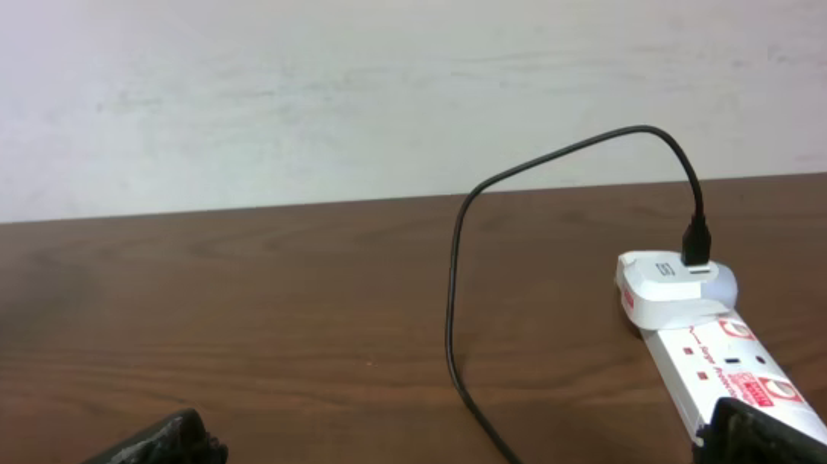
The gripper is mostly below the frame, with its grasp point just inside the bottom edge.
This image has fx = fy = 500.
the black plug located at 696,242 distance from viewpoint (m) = 0.33
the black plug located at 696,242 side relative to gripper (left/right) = right
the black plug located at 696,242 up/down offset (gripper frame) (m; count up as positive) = -0.05
